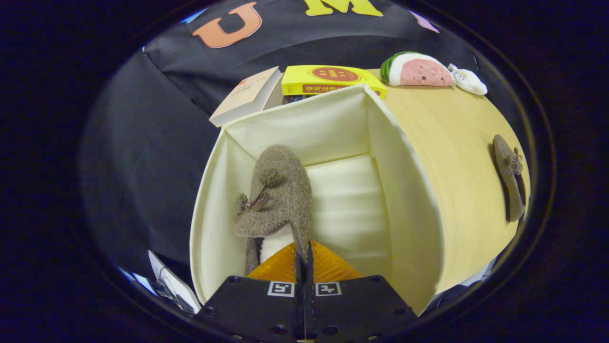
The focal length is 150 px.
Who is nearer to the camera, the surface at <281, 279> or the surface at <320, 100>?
the surface at <281, 279>
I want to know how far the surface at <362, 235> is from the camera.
approx. 7.2 in
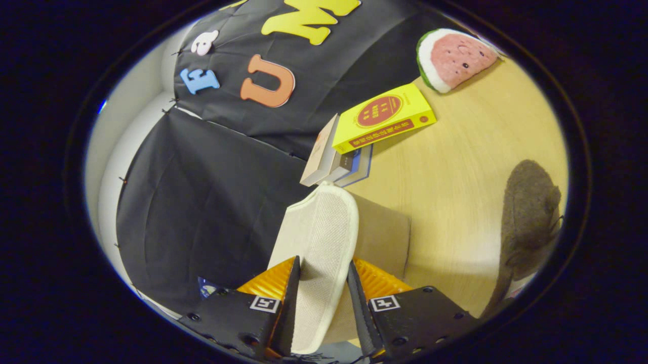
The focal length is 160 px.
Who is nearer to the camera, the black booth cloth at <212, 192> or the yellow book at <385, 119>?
the yellow book
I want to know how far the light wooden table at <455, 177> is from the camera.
approx. 7.6 in
